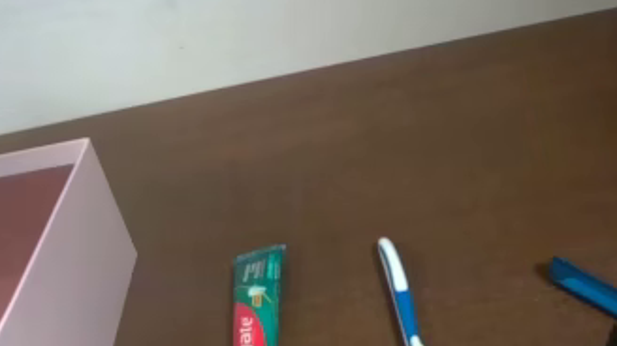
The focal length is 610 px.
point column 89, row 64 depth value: 604 millimeters
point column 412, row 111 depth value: 512 millimeters
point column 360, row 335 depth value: 320 millimeters
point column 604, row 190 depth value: 383 millimeters
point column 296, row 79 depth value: 608 millimeters
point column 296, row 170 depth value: 467 millimeters
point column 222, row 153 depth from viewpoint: 510 millimeters
